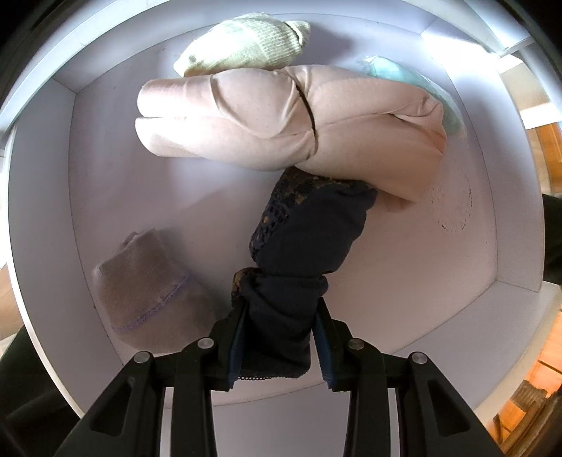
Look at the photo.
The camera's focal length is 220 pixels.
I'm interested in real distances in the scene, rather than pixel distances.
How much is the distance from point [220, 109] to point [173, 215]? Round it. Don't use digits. nine centimetres
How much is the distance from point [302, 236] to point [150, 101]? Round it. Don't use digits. eleven centimetres
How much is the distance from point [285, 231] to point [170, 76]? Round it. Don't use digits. seventeen centimetres
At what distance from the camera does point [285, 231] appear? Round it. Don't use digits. nine centimetres
